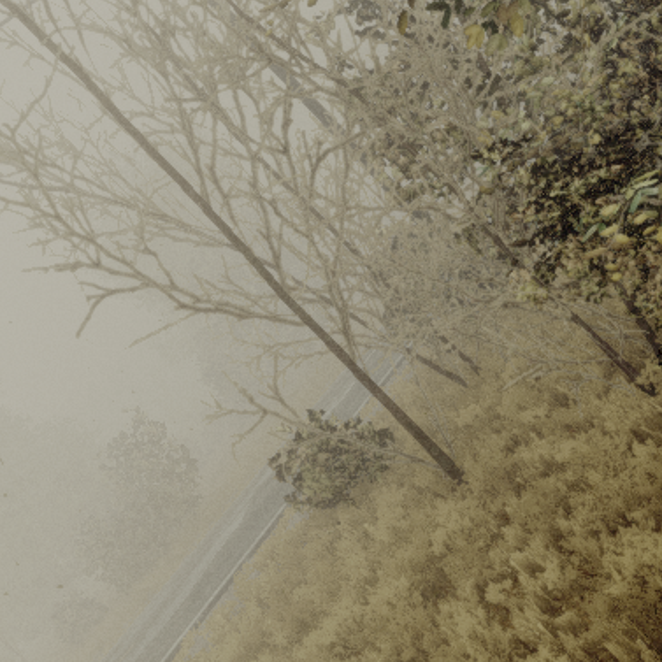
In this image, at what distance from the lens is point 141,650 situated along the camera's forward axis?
47.8ft

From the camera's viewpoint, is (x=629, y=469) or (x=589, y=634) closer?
(x=589, y=634)

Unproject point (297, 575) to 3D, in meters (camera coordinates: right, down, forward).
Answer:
(-0.65, 4.59, 10.39)

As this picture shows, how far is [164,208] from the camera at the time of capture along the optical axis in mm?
33380

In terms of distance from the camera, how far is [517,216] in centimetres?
507

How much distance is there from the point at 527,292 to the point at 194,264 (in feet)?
104

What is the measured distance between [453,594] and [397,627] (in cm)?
97

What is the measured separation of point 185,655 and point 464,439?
8.25 metres

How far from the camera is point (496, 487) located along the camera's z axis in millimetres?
7296

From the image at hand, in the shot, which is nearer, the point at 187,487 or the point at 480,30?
the point at 480,30

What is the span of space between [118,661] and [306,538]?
8.95 meters

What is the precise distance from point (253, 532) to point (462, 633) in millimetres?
10656

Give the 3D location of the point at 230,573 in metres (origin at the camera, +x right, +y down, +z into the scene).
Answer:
(-2.56, 6.13, 13.91)

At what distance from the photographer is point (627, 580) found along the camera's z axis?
4.26 metres

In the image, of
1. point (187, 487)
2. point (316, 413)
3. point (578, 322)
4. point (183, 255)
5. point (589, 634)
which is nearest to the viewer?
point (589, 634)

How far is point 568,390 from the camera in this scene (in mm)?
7856

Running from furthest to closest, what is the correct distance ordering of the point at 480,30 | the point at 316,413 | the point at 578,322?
the point at 316,413 > the point at 578,322 > the point at 480,30

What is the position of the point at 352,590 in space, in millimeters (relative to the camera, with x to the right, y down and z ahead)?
(285, 3810, 8146)

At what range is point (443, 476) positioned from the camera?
8339 millimetres

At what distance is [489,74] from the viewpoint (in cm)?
651

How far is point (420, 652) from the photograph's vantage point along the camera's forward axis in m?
6.26

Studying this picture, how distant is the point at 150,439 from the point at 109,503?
14.1 meters

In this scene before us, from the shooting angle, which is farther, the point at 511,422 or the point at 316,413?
the point at 316,413
